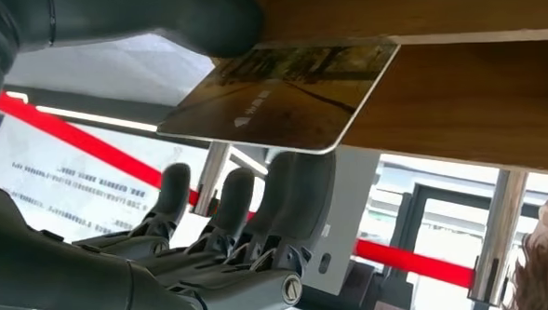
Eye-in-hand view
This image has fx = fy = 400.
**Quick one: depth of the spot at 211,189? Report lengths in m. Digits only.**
1.37

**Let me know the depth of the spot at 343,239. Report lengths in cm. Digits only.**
95

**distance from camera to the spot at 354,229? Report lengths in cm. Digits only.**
95

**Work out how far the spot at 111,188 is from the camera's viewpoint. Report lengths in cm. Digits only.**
349

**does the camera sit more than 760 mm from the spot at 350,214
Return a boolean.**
True

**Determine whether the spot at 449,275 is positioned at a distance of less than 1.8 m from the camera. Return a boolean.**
True

